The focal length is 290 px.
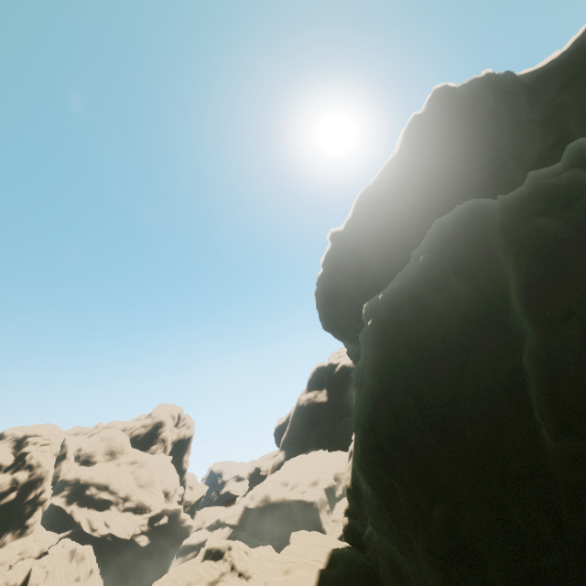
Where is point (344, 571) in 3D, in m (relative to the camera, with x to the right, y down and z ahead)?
(4.08, 22.00, 23.12)

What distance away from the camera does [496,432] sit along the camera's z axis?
1278 centimetres

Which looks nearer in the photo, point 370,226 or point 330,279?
point 370,226

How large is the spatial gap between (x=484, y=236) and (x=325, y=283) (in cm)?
3150

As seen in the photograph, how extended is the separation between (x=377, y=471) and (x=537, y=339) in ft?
29.9

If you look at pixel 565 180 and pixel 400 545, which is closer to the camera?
pixel 565 180

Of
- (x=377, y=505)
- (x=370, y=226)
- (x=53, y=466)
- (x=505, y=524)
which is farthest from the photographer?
(x=53, y=466)

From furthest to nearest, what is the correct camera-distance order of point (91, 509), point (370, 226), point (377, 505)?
point (91, 509)
point (370, 226)
point (377, 505)

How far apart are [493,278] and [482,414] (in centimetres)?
616

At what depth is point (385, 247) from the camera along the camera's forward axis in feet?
118

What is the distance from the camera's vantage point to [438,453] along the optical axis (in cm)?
1315

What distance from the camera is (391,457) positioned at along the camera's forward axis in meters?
13.7

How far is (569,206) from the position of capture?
12078 mm

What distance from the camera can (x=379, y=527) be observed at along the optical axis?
18.9 meters

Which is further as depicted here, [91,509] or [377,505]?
[91,509]

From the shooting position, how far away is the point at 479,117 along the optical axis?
99.3 ft

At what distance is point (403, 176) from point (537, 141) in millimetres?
12650

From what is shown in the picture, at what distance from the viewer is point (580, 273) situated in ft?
34.5

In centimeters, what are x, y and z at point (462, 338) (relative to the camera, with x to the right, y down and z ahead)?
(793, 212, 1369)

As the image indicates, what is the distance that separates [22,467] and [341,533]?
58691 millimetres

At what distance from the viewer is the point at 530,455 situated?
12.0m

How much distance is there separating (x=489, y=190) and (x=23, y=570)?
77604 mm

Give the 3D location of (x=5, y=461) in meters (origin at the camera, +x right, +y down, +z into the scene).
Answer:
(-48.59, 28.44, 49.59)
